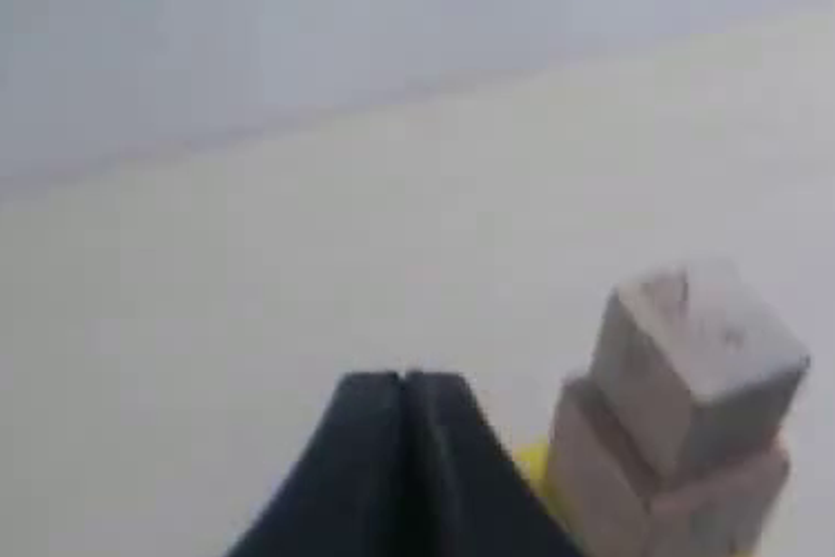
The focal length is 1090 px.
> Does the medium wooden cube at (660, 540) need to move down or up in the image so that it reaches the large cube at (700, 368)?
Up
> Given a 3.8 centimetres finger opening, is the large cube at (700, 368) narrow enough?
No
